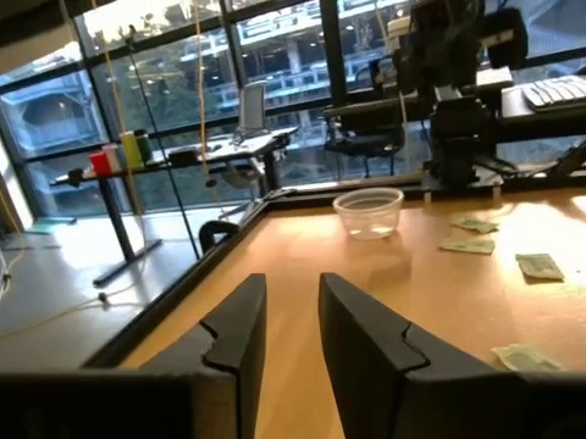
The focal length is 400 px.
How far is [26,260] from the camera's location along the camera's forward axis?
3.60 metres

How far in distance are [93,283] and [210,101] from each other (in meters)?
1.78

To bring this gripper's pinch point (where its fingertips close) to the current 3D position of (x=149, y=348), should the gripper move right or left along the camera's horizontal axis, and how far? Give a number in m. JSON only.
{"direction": "left", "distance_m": 0.161}

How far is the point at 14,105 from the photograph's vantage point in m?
3.85

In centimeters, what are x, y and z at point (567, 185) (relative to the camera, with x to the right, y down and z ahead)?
(43.8, -5.4, 66.9)

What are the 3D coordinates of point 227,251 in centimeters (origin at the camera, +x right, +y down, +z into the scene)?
(-11.1, 5.4, 65.8)

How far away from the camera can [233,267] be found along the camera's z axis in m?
0.60

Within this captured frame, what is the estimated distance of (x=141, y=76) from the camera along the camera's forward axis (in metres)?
3.39

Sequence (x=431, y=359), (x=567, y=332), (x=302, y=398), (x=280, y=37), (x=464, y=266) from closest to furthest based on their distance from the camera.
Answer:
(x=431, y=359) < (x=302, y=398) < (x=567, y=332) < (x=464, y=266) < (x=280, y=37)

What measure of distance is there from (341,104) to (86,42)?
3.30m

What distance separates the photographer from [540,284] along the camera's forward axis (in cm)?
42.8

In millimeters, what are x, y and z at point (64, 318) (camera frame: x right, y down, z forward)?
(-1469, 639, 2396)

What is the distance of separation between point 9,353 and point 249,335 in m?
2.70

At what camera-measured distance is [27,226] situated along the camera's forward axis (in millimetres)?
4198

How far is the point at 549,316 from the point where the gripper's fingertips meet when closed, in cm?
36.1

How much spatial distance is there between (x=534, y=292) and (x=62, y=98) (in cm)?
433.3

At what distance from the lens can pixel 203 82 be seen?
131.25 inches

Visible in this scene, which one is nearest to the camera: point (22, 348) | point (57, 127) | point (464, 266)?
point (464, 266)

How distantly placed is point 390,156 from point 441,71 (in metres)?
2.13

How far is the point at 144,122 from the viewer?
3.58 m

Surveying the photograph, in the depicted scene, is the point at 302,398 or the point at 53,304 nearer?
the point at 302,398

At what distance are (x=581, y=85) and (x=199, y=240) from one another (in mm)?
974

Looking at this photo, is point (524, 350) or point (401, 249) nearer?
point (524, 350)

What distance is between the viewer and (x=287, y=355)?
380 mm

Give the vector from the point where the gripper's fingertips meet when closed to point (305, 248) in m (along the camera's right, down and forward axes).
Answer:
(0.018, 0.025, 0.514)

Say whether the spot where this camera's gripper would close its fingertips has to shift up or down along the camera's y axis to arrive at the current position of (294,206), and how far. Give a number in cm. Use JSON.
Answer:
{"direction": "up", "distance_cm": 4.7}

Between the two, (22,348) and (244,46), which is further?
(244,46)
